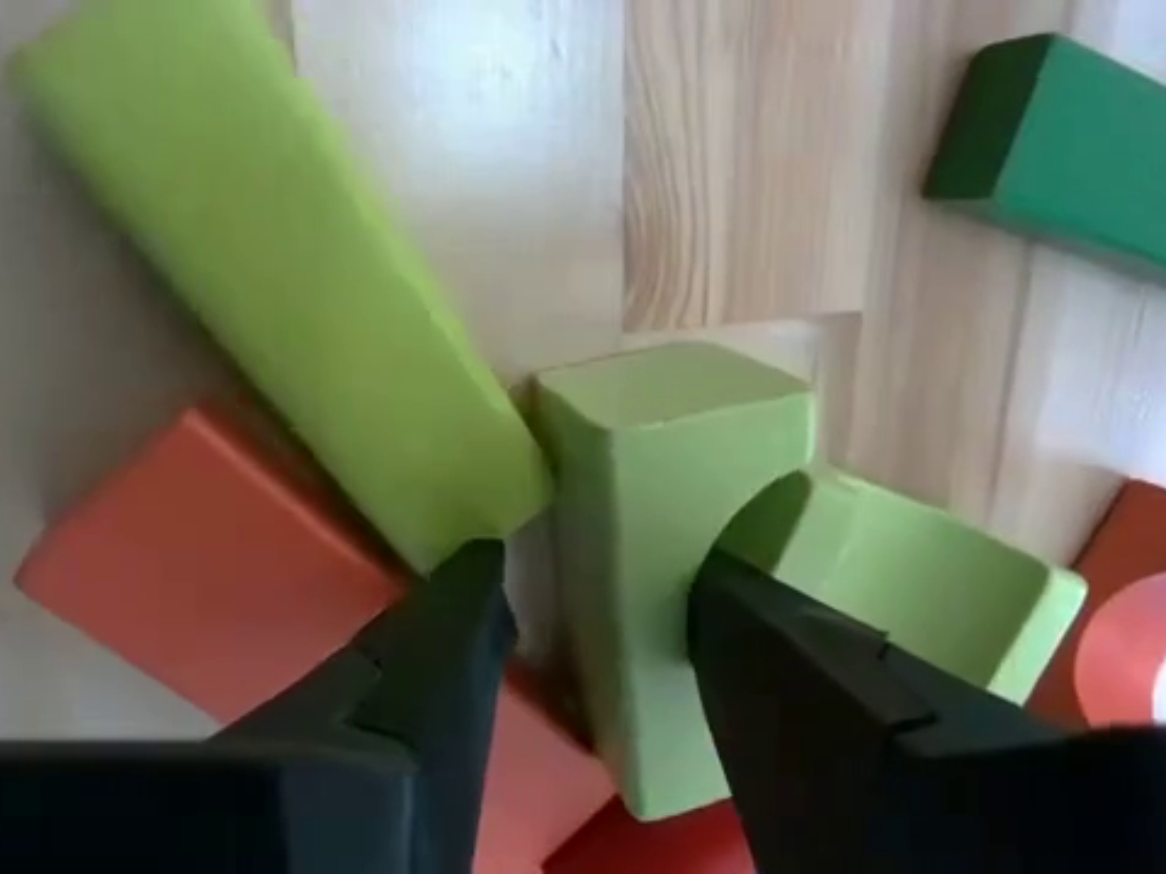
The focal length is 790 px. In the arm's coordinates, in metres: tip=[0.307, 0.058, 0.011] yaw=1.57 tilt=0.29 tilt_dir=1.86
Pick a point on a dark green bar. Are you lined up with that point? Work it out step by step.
Dark green bar: at (1128, 171)
Going straight down, the gripper lands at: (598, 572)
Gap right in the picture ≈ 0.086 m
Gap up in the picture ≈ 0.055 m
Picture right, in the arm's axes = (cos(yaw), sin(yaw)) = (cos(1.57), sin(1.57)) = (0.001, 1.000)
Picture up, in the arm's axes = (-sin(yaw), cos(yaw)) = (-1.000, 0.001)
Move = gap right × picture right + gap up × picture up = 0.086 × (0.001, 1.000) + 0.055 × (-1.000, 0.001) = (-0.055, 0.086) m
Target = tip + move = (0.307, 0.058) + (-0.055, 0.086) = (0.252, 0.144) m
Length of the move = √((-0.055)² + 0.086²) = 0.102 m
Lined up (within 0.02 m)? 0.102 ≥ 0.02, so no
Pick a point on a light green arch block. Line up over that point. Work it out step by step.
Light green arch block: at (666, 559)
Going straight down, the gripper lands at: (598, 572)
Gap right in the picture ≈ 0.003 m
Gap up in the picture ≈ 0.008 m
Picture right, in the arm's axes = (cos(yaw), sin(yaw)) = (cos(1.57), sin(1.57)) = (0.001, 1.000)
Picture up, in the arm's axes = (-sin(yaw), cos(yaw)) = (-1.000, 0.001)
Move = gap right × picture right + gap up × picture up = 0.003 × (0.001, 1.000) + 0.008 × (-1.000, 0.001) = (-0.008, 0.003) m
Target = tip + move = (0.307, 0.058) + (-0.008, 0.003) = (0.299, 0.061) m
Length of the move = √((-0.008)² + 0.003²) = 0.009 m
Lined up to begin with (within 0.02 m)? 0.009 < 0.02, so yes
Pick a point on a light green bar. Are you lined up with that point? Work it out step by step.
Light green bar: at (278, 270)
Going straight down, the gripper lands at: (598, 572)
Gap right in the picture ≈ -0.039 m
Gap up in the picture ≈ 0.042 m
Picture right, in the arm's axes = (cos(yaw), sin(yaw)) = (cos(1.57), sin(1.57)) = (0.001, 1.000)
Picture up, in the arm's axes = (-sin(yaw), cos(yaw)) = (-1.000, 0.001)
Move = gap right × picture right + gap up × picture up = -0.039 × (0.001, 1.000) + 0.042 × (-1.000, 0.001) = (-0.042, -0.039) m
Target = tip + move = (0.307, 0.058) + (-0.042, -0.039) = (0.265, 0.019) m
Length of the move = √((-0.042)² + (-0.039)²) = 0.057 m
Lined up (within 0.02 m)? 0.057 ≥ 0.02, so no
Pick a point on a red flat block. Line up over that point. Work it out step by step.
Red flat block: at (195, 571)
Going straight down, the gripper lands at: (598, 572)
Gap right in the picture ≈ -0.052 m
Gap up in the picture ≈ 0.006 m
Picture right, in the arm's axes = (cos(yaw), sin(yaw)) = (cos(1.57), sin(1.57)) = (0.001, 1.000)
Picture up, in the arm's axes = (-sin(yaw), cos(yaw)) = (-1.000, 0.001)
Move = gap right × picture right + gap up × picture up = -0.052 × (0.001, 1.000) + 0.006 × (-1.000, 0.001) = (-0.006, -0.052) m
Target = tip + move = (0.307, 0.058) + (-0.006, -0.052) = (0.301, 0.006) m
Length of the move = √((-0.006)² + (-0.052)²) = 0.052 m
Lined up to begin with (within 0.02 m)? 0.052 ≥ 0.02, so no
